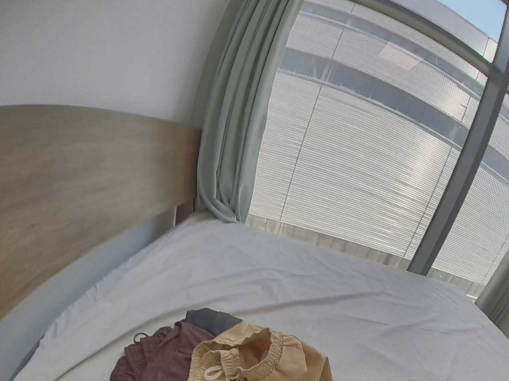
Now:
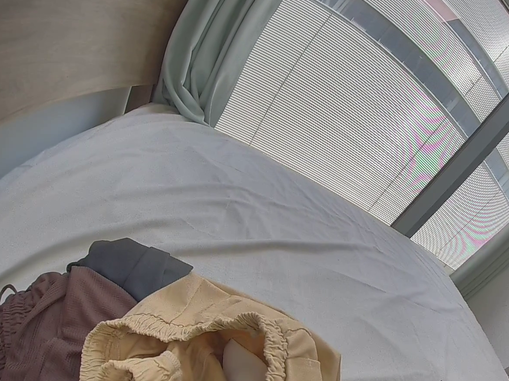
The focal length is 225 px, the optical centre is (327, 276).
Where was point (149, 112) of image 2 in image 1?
[195, 221]
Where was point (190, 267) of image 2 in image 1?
[241, 320]
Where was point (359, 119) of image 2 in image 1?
[352, 190]
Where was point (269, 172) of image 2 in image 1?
[290, 251]
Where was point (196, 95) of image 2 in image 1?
[226, 202]
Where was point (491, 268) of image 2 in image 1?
out of view
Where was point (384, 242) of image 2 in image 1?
[393, 285]
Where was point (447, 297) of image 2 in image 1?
[464, 319]
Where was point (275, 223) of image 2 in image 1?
[295, 288]
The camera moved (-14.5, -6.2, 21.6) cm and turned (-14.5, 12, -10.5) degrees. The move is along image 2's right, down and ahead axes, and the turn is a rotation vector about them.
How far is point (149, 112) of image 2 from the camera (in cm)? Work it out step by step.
Same point in image 1: (195, 221)
Lens distortion: too large to triangulate
Depth by eye ≈ 56.5 cm
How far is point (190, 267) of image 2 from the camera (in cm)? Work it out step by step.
Same point in image 1: (241, 320)
Lens distortion: too large to triangulate
Depth by eye ≈ 30.0 cm
